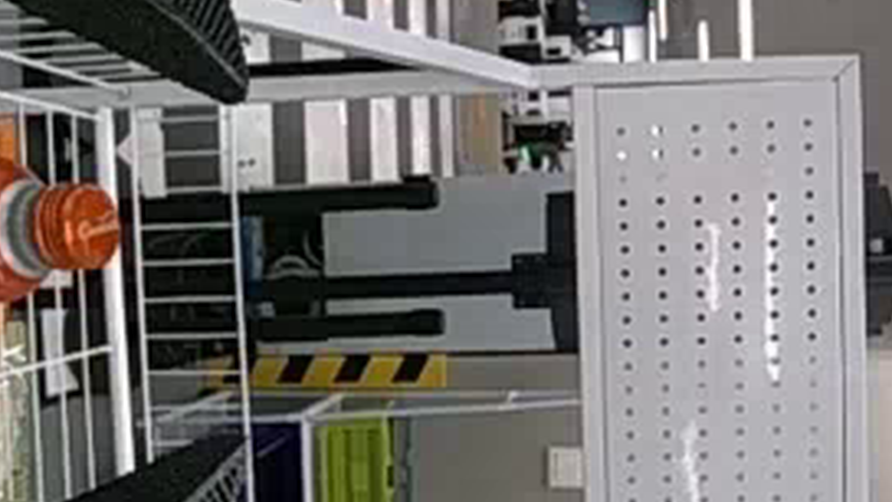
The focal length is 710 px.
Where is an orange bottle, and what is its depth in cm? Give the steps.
Pixel: (21, 228)
Opposite edges: (24, 172), (24, 293)
Size in pixels = 293 − 172 = 121 px
Real size ≈ 5.3 cm
Depth = focal length × real size / size in pixels = 710 × 5.3 / 121 = 31.1 cm
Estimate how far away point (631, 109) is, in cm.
48.4
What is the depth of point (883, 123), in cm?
334.0
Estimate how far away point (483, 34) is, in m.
7.855
